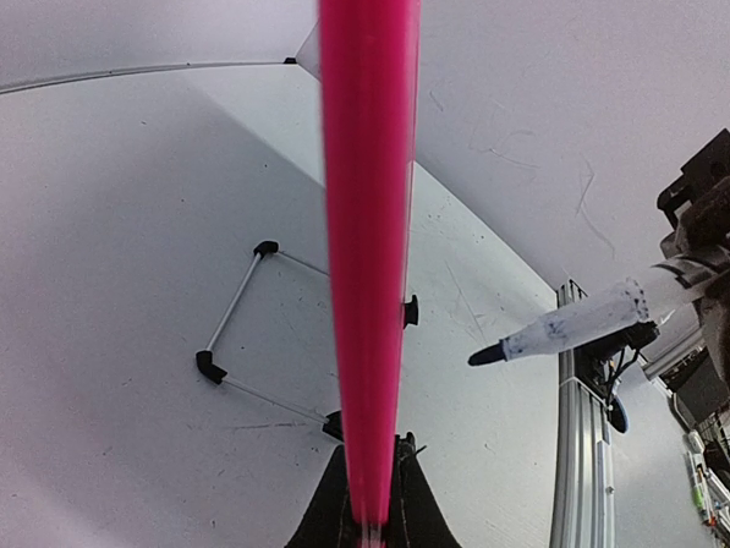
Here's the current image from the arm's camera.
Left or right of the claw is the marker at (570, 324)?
right
